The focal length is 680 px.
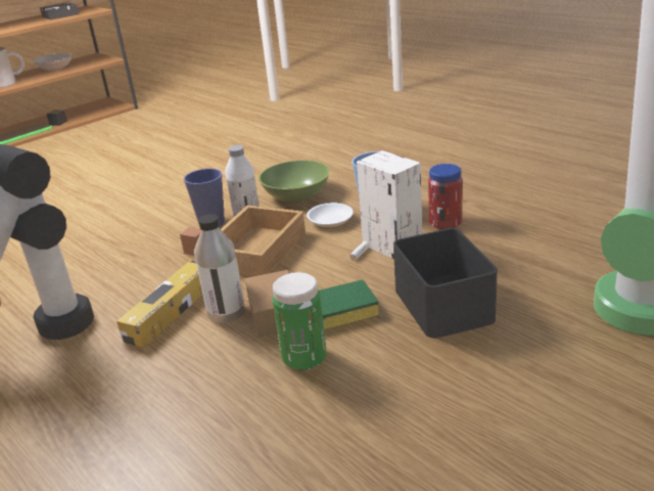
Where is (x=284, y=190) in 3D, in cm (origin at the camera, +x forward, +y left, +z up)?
(138.6, 8.6, 11.1)

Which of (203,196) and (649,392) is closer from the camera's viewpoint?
(649,392)

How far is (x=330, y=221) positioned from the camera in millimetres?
1342

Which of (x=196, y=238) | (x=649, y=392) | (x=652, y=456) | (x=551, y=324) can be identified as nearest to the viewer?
(x=652, y=456)

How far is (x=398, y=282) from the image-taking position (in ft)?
3.563

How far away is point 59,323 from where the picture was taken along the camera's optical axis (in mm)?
1062

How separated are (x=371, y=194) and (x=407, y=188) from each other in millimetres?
68

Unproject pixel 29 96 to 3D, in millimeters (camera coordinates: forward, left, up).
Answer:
(2402, 1049, 524)

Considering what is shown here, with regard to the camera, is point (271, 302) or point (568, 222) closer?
point (271, 302)

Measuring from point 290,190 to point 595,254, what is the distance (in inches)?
23.20

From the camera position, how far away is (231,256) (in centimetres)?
103.8

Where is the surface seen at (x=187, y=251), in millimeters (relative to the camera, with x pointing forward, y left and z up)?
(1281, 262, -11)

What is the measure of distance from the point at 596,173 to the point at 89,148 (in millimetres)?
1292

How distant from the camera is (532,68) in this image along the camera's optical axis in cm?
214.9

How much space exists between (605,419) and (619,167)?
30.82 inches

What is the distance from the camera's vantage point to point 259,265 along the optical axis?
3.853 ft

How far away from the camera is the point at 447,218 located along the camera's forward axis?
1261 millimetres

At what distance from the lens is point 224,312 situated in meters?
1.068

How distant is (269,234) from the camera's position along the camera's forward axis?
131.9cm

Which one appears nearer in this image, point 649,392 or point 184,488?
point 184,488

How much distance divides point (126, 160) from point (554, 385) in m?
1.258

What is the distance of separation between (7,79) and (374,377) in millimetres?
1523

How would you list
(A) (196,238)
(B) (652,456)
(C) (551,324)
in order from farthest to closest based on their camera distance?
(A) (196,238) → (C) (551,324) → (B) (652,456)
